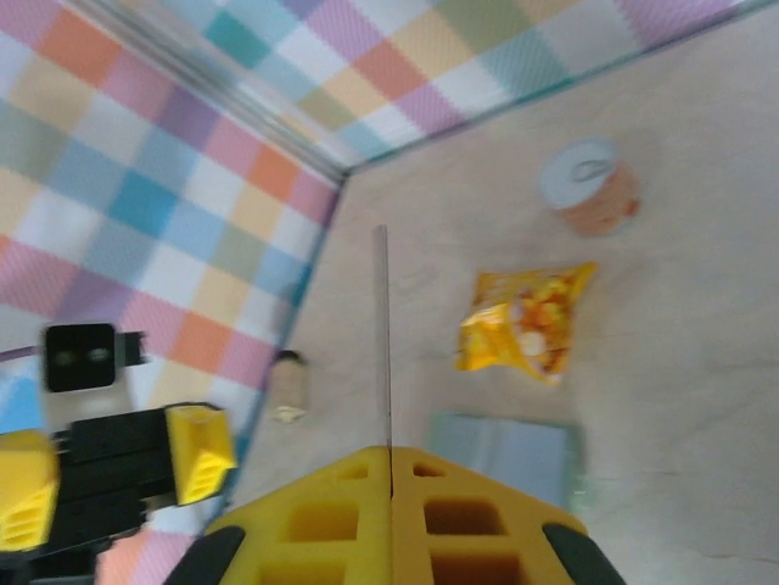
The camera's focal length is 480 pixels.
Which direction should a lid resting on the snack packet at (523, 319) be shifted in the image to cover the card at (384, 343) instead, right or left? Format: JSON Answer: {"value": "left"}
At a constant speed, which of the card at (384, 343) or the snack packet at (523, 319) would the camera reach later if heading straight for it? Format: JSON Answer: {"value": "the card"}
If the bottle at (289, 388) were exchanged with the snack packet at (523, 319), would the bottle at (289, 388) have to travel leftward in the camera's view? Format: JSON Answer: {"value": "no"}
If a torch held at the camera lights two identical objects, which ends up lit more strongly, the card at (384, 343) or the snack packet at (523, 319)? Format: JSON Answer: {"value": "the snack packet"}
